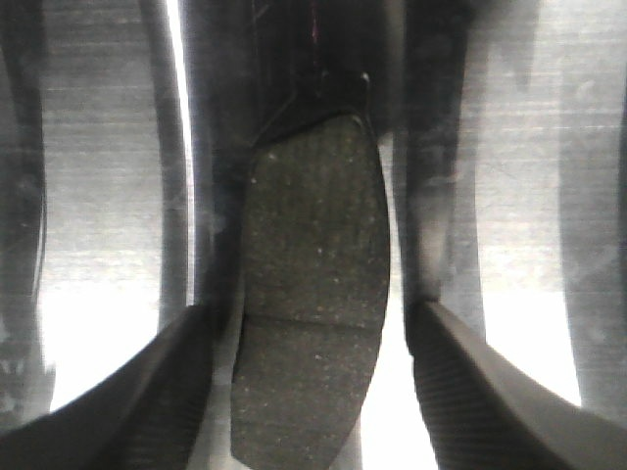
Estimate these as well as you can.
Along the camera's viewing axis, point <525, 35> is 0.105 m out.
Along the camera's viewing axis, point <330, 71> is 0.109 m out.
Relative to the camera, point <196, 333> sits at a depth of 0.111 m.
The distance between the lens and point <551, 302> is 0.127 m.
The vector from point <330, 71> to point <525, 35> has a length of 0.043 m.
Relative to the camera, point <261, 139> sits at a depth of 0.110 m.
